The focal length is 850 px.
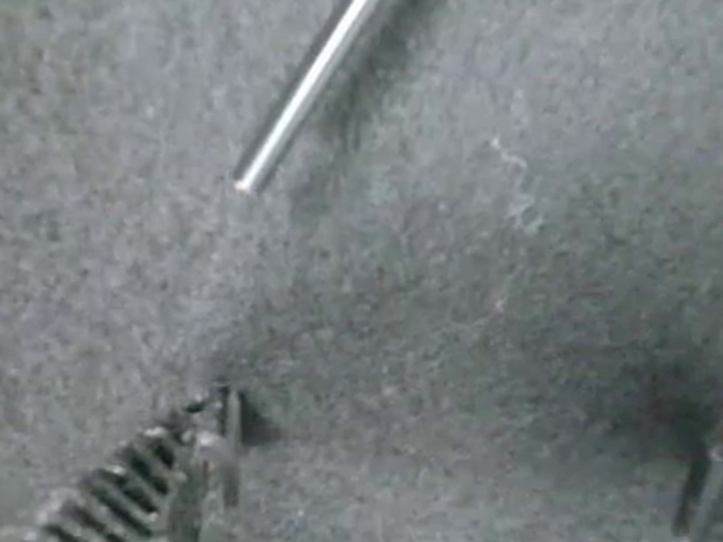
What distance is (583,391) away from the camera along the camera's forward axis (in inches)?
4.47

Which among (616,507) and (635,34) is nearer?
(635,34)

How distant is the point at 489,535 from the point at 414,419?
23mm

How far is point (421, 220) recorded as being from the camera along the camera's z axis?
105mm

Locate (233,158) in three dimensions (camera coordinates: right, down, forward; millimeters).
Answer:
(-15, -14, 102)

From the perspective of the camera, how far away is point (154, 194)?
0.103 m

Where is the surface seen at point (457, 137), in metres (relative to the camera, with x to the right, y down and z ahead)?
(0.011, -0.015, 0.101)

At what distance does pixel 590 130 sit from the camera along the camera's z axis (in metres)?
0.101

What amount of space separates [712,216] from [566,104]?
23 millimetres

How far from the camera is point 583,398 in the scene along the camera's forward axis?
0.114m

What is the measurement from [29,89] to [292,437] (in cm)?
5.6

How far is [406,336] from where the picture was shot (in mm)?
111

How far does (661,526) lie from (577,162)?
55 millimetres

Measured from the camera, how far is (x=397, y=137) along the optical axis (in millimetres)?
101

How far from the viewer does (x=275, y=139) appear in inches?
3.83

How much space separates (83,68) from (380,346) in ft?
0.164

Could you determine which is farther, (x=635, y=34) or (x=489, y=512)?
(x=489, y=512)

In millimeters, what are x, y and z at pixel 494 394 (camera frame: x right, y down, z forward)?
(17, 16, 114)

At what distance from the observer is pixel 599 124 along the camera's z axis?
0.330 ft

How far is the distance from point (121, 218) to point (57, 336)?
0.020 metres
